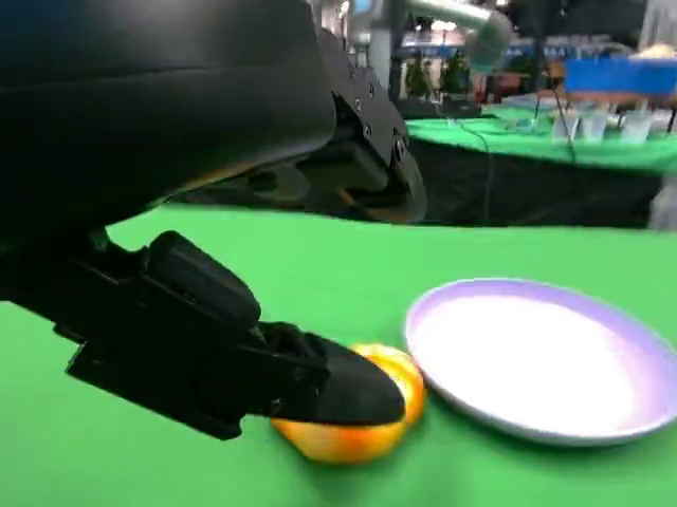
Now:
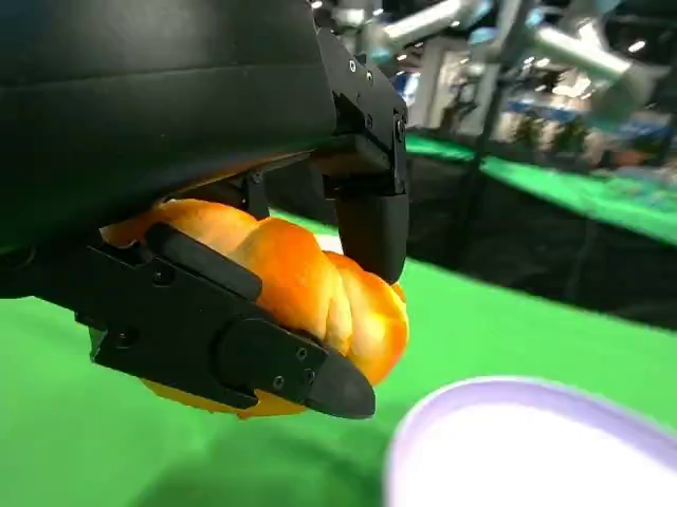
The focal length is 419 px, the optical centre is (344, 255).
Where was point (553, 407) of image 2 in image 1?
[488, 291]
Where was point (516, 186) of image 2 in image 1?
[426, 139]
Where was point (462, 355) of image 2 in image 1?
[425, 278]
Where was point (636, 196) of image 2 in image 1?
[519, 127]
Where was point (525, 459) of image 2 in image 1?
[478, 324]
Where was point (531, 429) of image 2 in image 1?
[478, 307]
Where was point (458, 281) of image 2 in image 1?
[404, 228]
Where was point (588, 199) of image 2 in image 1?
[485, 137]
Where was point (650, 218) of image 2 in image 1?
[531, 144]
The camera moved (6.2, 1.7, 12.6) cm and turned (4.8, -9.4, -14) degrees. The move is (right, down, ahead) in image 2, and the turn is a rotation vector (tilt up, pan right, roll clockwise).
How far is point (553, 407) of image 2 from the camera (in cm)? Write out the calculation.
Match in image 1: (488, 291)
Lens distortion: small
Without the rotation = (488, 291) rotated by (-4.8, 9.4, 14) degrees = (553, 376)
Disparity in y = 376 - 407 = -31 px
Pixels from centre = 376 - 255 = 121 px
Depth = (focal length * move down - pixels from centre * move ahead) / disparity = (419 * 1.7 - 121 * 12.6) / (-31) = (712.3 - 1524.6) / (-31) = -812.3 / (-31) = 26.2 cm
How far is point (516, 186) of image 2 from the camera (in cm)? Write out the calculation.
Match in image 1: (426, 139)
Lens distortion: small
Without the rotation = (426, 139) rotated by (-4.8, 9.4, 14) degrees = (520, 203)
Disparity in y = 203 - 186 = 17 px
Pixels from centre = 203 - 255 = -52 px
Depth = (focal length * move down - pixels from centre * move ahead) / disparity = (419 * 1.7 - (-52) * 12.6) / 17 = (712.3 - (-655.2)) / 17 = 1367.5 / 17 = 80.4 cm
